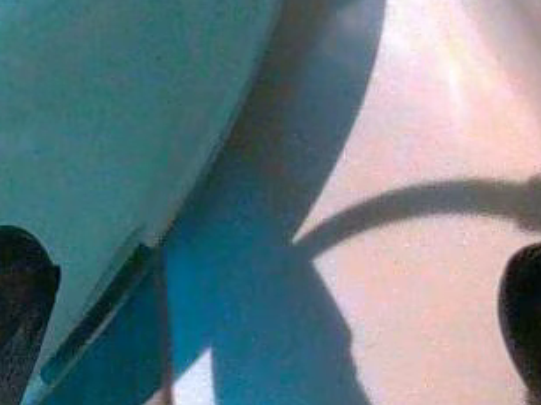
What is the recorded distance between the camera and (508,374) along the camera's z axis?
0.104 meters

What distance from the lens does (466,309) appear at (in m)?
0.112

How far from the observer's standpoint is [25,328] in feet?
0.304

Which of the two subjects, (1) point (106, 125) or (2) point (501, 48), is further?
(1) point (106, 125)

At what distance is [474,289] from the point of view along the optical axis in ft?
0.368

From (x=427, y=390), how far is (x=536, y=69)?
0.055 m

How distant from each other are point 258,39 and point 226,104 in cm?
1.2

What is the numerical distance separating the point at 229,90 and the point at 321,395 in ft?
0.182

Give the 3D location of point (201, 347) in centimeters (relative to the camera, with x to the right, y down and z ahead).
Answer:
(-1.3, 2.7, 13.4)

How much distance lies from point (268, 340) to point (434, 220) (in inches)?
1.41

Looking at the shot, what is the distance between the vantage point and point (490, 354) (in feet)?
0.350

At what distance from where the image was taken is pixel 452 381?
0.108 m

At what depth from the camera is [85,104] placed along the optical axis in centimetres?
18.8

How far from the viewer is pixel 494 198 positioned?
4.59 inches

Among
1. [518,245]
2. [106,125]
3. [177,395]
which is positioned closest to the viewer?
[518,245]

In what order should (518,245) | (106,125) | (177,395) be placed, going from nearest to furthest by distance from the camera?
(518,245) < (177,395) < (106,125)

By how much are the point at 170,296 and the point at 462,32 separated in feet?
0.250

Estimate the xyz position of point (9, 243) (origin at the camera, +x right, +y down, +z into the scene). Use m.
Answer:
(-0.034, 0.005, 0.092)

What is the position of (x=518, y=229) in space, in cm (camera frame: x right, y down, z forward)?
(3.8, 0.4, 11.2)

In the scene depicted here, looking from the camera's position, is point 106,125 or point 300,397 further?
point 106,125

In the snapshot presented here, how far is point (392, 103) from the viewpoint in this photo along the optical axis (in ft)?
0.454
